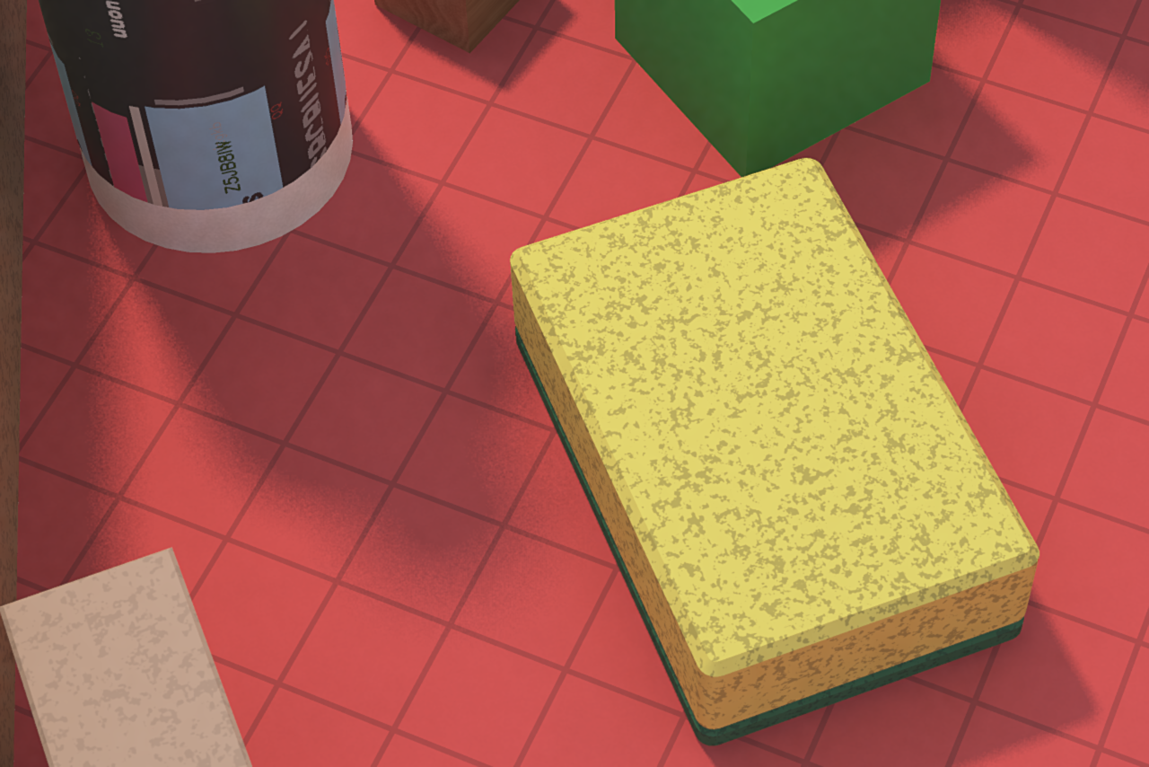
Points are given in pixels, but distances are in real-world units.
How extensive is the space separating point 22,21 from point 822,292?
204mm

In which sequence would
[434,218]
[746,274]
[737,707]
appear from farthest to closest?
[434,218] > [746,274] > [737,707]

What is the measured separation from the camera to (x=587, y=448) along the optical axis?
1.668ft

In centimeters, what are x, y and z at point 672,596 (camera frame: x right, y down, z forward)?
(1.8, 3.9, 47.9)

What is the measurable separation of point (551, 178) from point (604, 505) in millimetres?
95

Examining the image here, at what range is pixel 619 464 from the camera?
0.495 meters

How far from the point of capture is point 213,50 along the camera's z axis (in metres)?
0.513

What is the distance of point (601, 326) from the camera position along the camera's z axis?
0.513 m

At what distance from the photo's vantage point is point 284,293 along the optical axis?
0.558m

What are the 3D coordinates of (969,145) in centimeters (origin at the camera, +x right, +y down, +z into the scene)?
(8.7, -5.3, 57.7)

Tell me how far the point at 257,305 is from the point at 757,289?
0.363 ft

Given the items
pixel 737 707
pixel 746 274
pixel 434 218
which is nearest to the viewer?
pixel 737 707

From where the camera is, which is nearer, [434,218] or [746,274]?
[746,274]

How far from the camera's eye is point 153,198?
551 millimetres

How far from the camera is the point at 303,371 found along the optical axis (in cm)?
54.6

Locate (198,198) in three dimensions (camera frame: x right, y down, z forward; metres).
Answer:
(-0.079, -0.039, 0.549)

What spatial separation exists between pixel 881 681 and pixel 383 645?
96 mm

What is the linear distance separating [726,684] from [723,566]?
2.2 centimetres

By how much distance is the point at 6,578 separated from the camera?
0.508 m

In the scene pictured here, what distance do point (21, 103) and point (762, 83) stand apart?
0.168 meters

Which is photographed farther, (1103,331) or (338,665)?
(1103,331)

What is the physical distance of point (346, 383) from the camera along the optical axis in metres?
0.544
